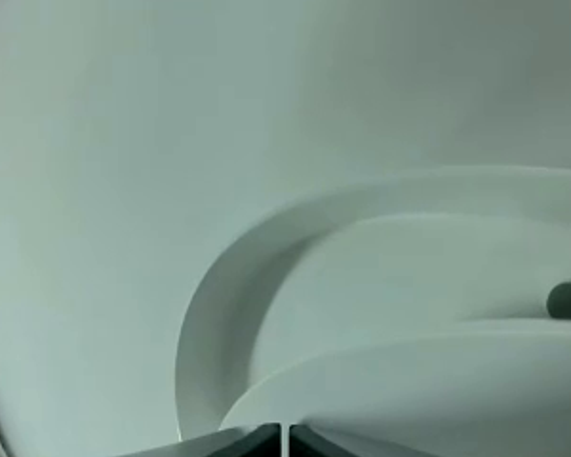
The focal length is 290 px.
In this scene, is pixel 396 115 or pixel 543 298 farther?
pixel 396 115

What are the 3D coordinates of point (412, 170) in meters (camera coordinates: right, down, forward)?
(0.058, -0.028, 0.130)

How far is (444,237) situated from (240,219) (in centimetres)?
11.9

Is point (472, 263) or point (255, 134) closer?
point (472, 263)

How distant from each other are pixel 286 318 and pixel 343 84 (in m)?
0.138

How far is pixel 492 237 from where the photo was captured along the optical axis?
0.381ft

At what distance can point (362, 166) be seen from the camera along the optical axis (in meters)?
0.145

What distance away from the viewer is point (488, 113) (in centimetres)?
11.5

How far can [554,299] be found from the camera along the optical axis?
0.096 m

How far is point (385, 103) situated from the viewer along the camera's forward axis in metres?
0.143

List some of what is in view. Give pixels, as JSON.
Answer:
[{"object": "seat", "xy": [524, 368]}]

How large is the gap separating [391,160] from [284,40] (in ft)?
0.354

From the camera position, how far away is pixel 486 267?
0.116 metres

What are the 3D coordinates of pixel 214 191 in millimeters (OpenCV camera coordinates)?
(-49, -26, 198)

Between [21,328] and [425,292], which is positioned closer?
[425,292]

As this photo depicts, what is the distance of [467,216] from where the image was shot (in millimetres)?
123

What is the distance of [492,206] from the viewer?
0.378ft

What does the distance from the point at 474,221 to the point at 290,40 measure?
15.1 cm
